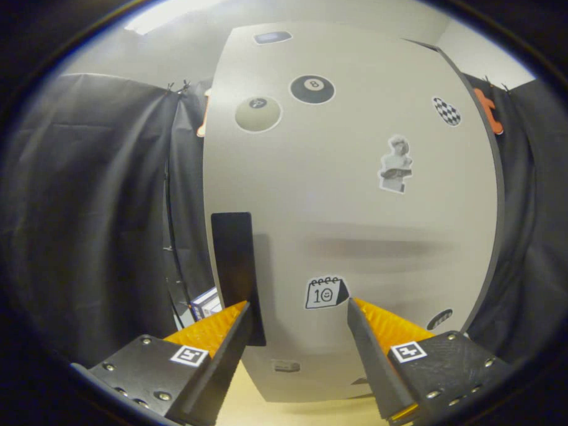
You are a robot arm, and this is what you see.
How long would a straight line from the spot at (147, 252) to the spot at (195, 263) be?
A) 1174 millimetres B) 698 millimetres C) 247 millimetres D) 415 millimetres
C
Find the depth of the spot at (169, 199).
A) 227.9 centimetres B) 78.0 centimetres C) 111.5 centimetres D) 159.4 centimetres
B
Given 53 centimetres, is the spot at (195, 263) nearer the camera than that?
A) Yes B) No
B
